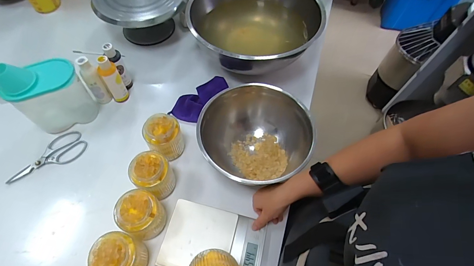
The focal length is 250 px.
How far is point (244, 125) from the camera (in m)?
0.542
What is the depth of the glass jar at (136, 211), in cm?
51.8
